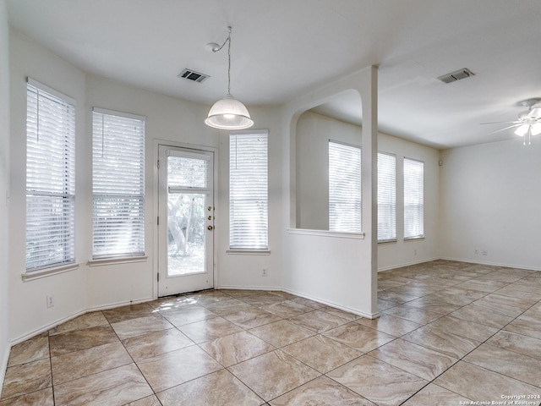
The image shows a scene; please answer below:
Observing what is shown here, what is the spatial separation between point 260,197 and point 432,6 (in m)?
3.13

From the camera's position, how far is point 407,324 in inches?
134

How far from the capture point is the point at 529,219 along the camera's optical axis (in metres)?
6.59

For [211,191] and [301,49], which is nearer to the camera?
[301,49]

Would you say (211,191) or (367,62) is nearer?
(367,62)

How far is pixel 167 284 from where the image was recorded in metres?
4.38

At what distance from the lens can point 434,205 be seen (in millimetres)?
7883

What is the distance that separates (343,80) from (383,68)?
483 mm

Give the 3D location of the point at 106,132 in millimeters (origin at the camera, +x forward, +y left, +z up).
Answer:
(3871, 2048, 879)

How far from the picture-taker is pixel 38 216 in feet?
10.3

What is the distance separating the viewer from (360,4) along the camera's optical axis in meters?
2.46

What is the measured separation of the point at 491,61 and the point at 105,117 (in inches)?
177

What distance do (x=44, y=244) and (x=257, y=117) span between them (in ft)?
10.5

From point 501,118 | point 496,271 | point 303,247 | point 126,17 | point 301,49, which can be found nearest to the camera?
point 126,17

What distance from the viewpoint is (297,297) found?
442 centimetres

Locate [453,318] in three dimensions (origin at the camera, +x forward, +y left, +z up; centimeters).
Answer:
(359, -211, -133)

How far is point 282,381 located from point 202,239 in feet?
9.11

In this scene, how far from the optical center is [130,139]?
4070 mm

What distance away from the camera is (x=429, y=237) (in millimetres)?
7719

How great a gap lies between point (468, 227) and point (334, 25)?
6721 millimetres

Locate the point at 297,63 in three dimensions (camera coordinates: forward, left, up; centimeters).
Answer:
(347, -30, 155)

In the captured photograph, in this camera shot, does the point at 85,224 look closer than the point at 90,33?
No

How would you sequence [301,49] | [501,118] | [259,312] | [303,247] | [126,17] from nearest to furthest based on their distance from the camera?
[126,17], [301,49], [259,312], [303,247], [501,118]
